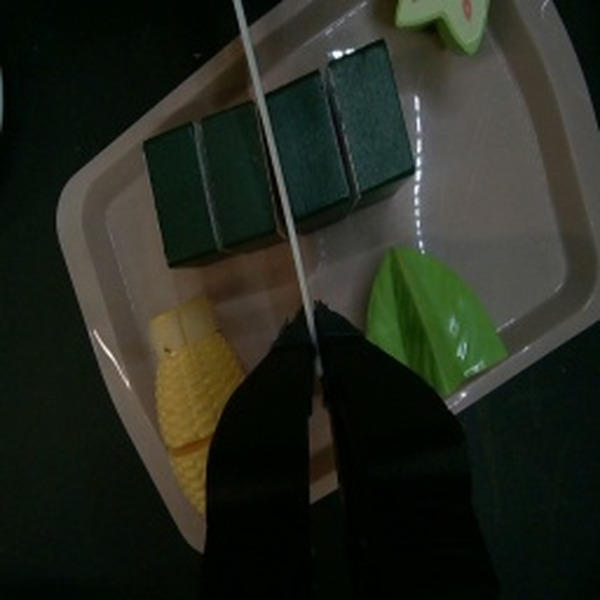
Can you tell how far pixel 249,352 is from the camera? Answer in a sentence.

From the lens, pixel 249,352 is about 6.7 in away.

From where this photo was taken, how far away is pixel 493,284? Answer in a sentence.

Measured from the camera, pixel 493,284 is 6.2 in away.

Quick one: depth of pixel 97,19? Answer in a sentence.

Looking through the camera, pixel 97,19 is about 6.6 in away.

